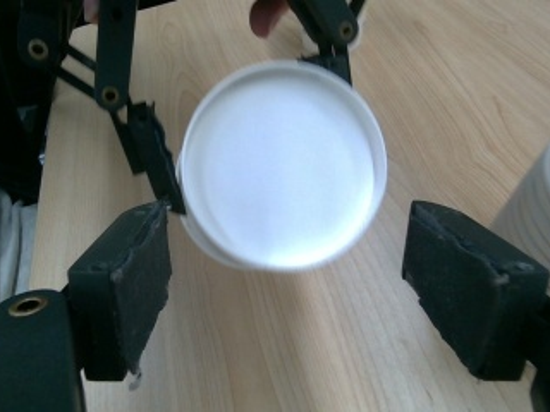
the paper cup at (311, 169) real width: 7.3 cm.
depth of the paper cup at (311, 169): 13.2 cm.
